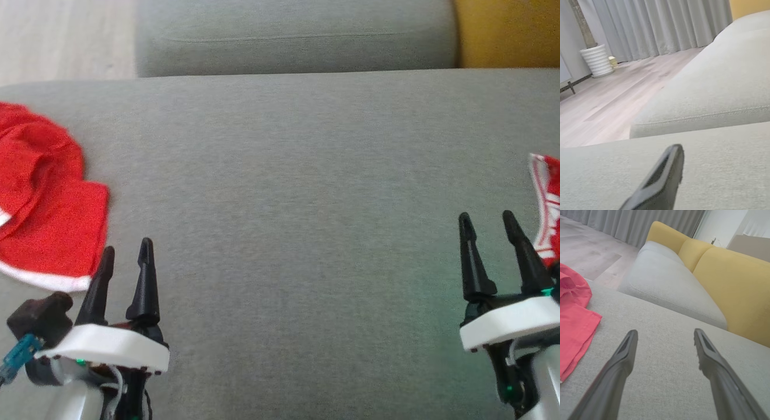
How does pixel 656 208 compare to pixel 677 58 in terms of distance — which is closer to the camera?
pixel 656 208

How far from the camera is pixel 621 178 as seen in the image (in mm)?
378

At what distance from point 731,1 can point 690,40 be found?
1237mm

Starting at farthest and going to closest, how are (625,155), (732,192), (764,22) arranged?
1. (764,22)
2. (625,155)
3. (732,192)

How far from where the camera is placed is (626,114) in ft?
6.36

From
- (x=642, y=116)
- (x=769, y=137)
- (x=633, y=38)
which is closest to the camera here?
(x=769, y=137)

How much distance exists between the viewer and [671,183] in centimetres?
9.1

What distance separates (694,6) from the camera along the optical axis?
374.8 centimetres

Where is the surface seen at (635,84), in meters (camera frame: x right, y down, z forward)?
(-0.274, -0.192, 2.744)

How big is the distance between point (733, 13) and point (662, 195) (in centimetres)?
298.9

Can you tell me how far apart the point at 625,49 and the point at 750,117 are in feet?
12.91

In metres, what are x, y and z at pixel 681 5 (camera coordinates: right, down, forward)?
(0.240, -1.377, 3.796)

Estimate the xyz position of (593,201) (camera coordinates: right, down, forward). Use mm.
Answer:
(-88, 122, 349)

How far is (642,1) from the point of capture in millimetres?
3961

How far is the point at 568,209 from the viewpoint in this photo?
0.35 metres

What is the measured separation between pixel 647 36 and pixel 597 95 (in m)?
1.68

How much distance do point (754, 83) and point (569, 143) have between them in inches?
55.53

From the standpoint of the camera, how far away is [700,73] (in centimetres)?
85.6

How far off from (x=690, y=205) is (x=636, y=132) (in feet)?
1.51

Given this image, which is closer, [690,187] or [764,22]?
[690,187]

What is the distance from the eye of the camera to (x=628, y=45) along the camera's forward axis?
430.1 centimetres

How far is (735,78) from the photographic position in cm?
70.7

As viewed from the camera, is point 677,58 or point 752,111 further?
point 677,58
